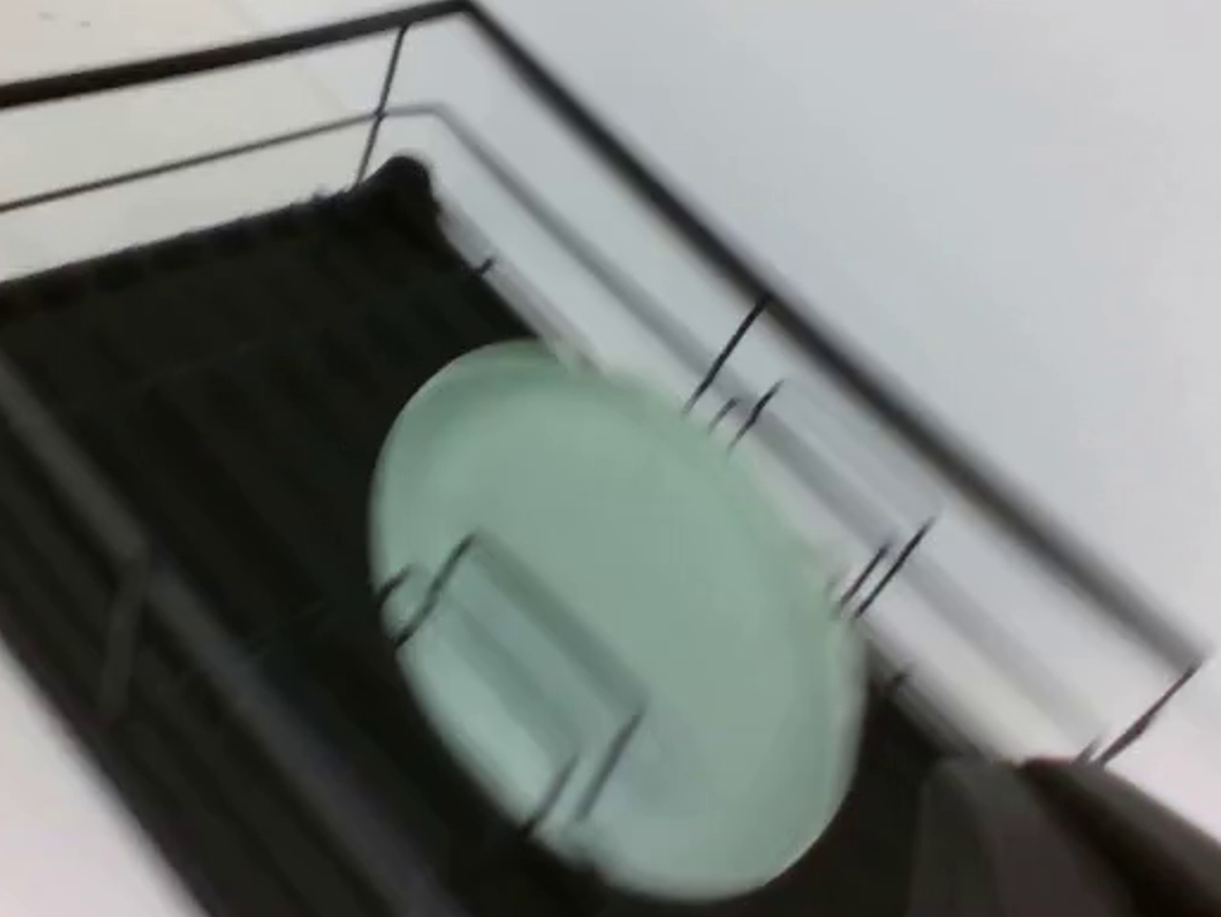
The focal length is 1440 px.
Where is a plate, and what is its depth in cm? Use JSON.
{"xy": [621, 640], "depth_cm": 47.8}
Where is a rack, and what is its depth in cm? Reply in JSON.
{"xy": [131, 438], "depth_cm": 56.9}
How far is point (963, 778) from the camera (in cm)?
11.0
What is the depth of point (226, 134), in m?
0.704
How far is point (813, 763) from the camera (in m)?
0.436
